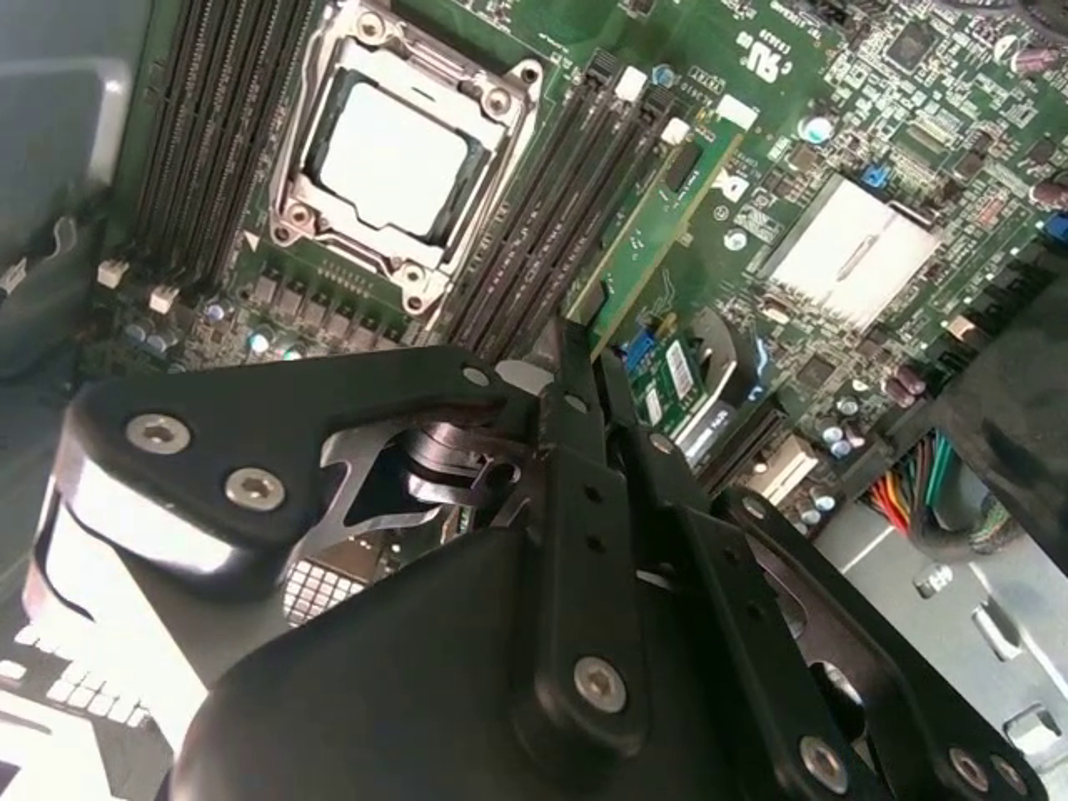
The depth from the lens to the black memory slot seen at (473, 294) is 10.1 inches.
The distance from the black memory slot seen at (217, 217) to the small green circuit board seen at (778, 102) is 8.1 inches.
